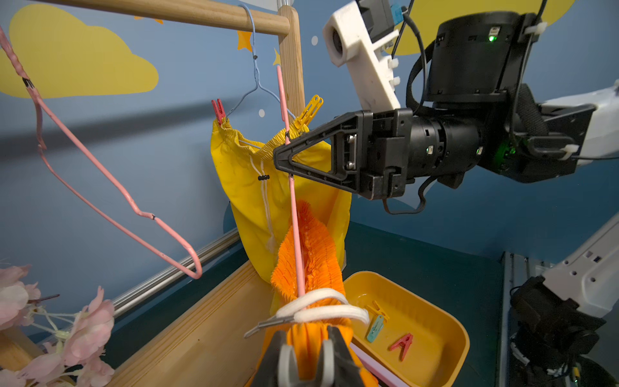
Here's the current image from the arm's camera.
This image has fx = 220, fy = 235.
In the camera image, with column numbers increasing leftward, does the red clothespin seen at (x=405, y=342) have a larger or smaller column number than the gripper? Smaller
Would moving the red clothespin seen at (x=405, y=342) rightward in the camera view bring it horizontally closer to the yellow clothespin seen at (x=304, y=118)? No
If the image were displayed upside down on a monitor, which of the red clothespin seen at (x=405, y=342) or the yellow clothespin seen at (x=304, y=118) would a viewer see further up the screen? The red clothespin
